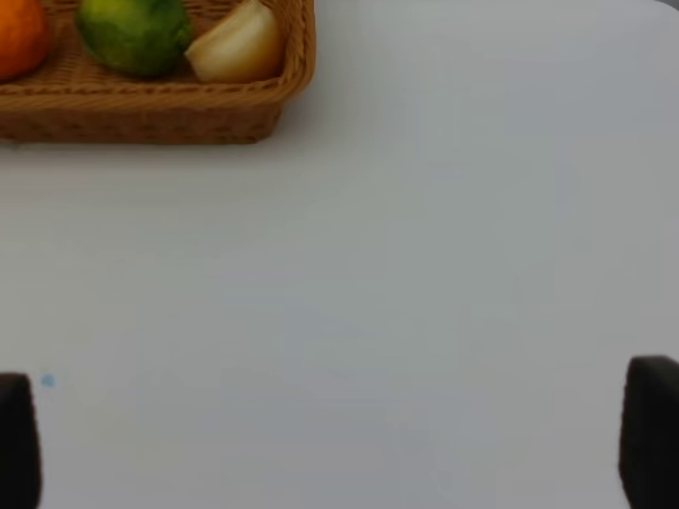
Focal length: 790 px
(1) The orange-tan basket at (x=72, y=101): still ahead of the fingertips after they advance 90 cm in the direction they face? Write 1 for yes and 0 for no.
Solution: 0
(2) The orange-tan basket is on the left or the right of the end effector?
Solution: Looks like left.
